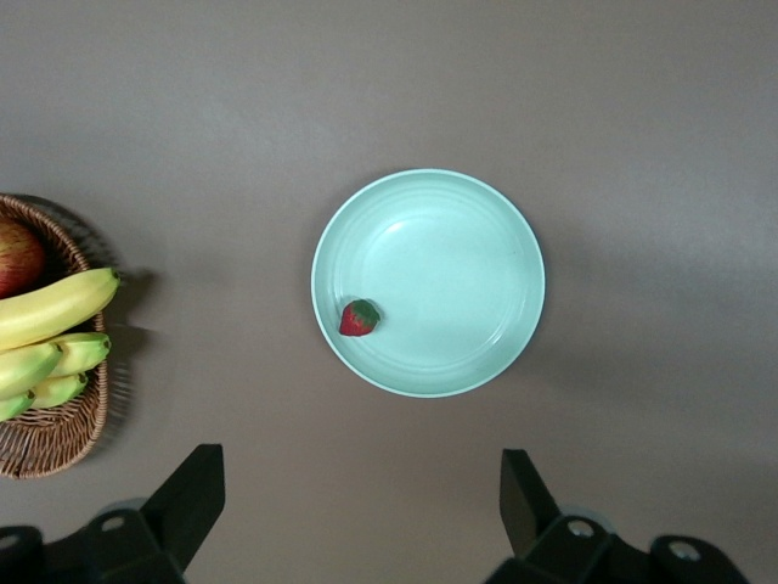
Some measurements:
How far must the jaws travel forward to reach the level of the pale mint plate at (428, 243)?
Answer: ~25.6 cm
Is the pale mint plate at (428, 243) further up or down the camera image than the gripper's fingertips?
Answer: up
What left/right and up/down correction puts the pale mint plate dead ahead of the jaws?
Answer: 4.1 cm to the right and 8.7 cm up
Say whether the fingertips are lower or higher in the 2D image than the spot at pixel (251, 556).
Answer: higher
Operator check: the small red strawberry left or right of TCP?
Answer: left
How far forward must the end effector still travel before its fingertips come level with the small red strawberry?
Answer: ~24.7 cm
